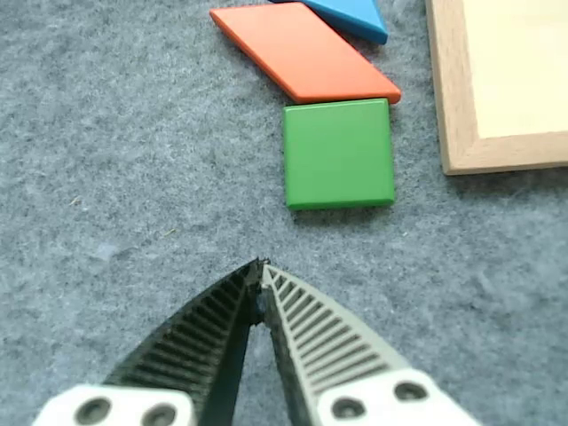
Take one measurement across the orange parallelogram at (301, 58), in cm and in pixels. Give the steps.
Real size: about 2.6 cm
Endpoints: (278, 84), (329, 28)
Apparent size = sqrt((329 - 278)^2 + (84 - 28)^2) = 76 px
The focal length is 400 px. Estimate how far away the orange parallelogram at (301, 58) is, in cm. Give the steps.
Depth = focal length * real size / apparent size = 400 * 2.6 / 76 = 13.7 cm
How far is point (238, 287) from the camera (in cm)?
11.4
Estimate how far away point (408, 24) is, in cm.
14.2
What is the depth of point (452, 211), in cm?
13.2
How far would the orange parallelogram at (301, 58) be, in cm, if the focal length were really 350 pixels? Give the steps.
Depth = focal length * real size / apparent size = 350 * 2.6 / 76 = 12.0 cm
